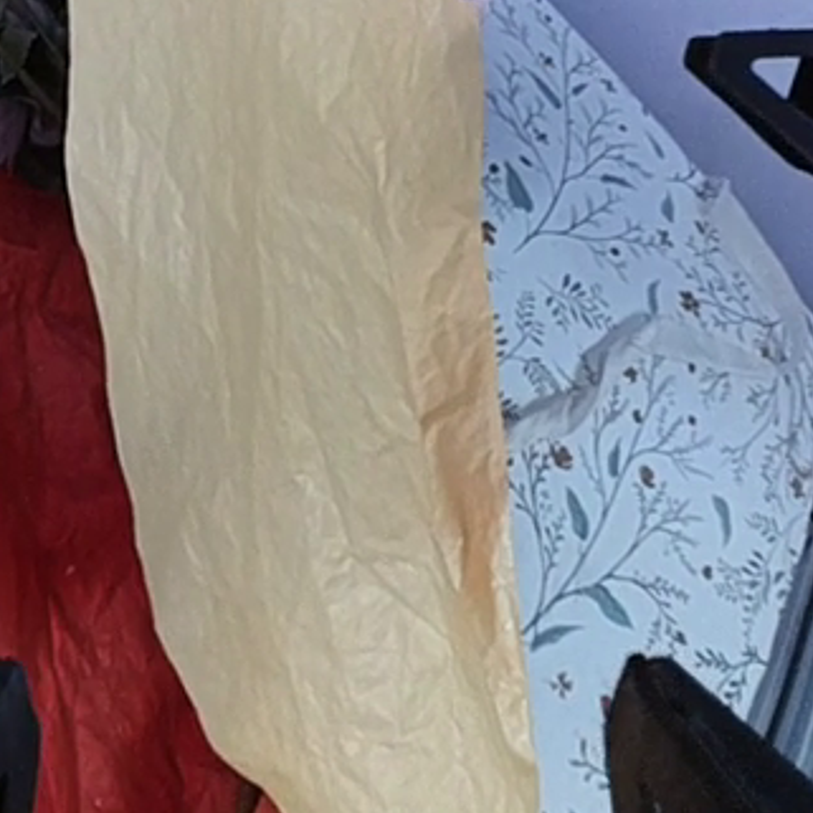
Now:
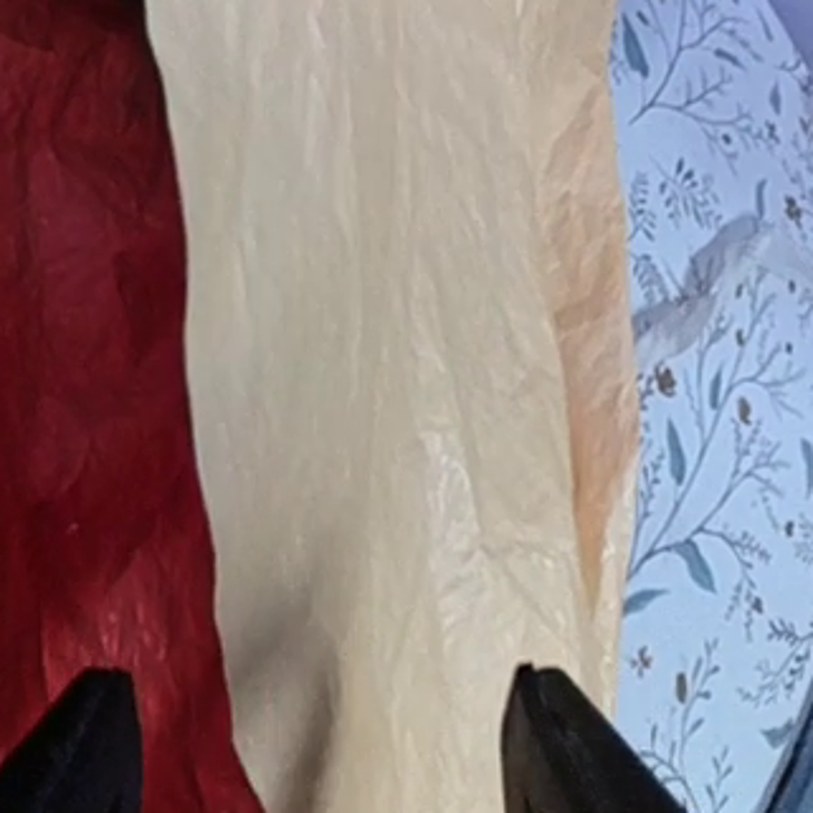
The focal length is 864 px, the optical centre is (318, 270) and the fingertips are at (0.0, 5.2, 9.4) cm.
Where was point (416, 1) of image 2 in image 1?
[273, 189]
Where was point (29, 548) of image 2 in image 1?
[40, 581]
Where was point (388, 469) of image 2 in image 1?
[269, 497]
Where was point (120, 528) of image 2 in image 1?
[105, 571]
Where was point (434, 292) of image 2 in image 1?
[299, 383]
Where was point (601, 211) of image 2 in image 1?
[473, 323]
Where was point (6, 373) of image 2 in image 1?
[19, 469]
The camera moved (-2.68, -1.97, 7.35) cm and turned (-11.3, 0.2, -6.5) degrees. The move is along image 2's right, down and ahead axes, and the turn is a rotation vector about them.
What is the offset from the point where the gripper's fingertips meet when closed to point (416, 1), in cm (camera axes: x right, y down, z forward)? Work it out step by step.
Same point in image 1: (273, 189)
Lens distortion: small
Without the rotation = (273, 189) rotated by (11.3, -0.2, 6.5) degrees = (288, 7)
Disparity in x = 288 − 416 = -128 px
Pixels from centre = 288 − 318 = -30 px
Depth = (focal length × move right − pixels from centre × move ahead) / disparity = (864 × (-2.68) − (-30) × 7.35) / (-128) = (-2315.52 − (-220.5)) / (-128) = -2095.02 / (-128) = 16.4 cm
Right of the camera ≈ 1.9 cm
Down from the camera ≈ -5.3 cm
Offset = (right, down, depth) − fingertips = (1.9, -5.3, 16.4) − (0.0, 5.2, 9.4) = (1.9, -10.5, 7.0) cm
If I closed now, would that point be between the fingertips? no
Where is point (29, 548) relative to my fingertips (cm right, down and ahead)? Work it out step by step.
Same point in image 1: (40, 581)
Lens distortion: large, but it mostly cancels out here
Without the rotation = (40, 581) rotated by (11.3, -0.2, 6.5) degrees = (27, 368)
Disparity in y = 368 − 548 = -180 px
Pixels from centre = 368 − 270 = 98 px
Depth = (focal length × move down − pixels from centre × move ahead) / disparity = (864 × (-1.97) − 98 × 7.35) / (-180) = (-1702.08 − 720.3) / (-180) = -2422.38 / (-180) = 13.5 cm
Right of the camera ≈ -4.8 cm
Down from the camera ≈ 4.6 cm
Offset = (right, down, depth) − fingertips = (-4.8, 4.6, 13.5) − (0.0, 5.2, 9.4) = (-4.8, -0.6, 4.1) cm
If I closed now, would that point be between the fingertips? no
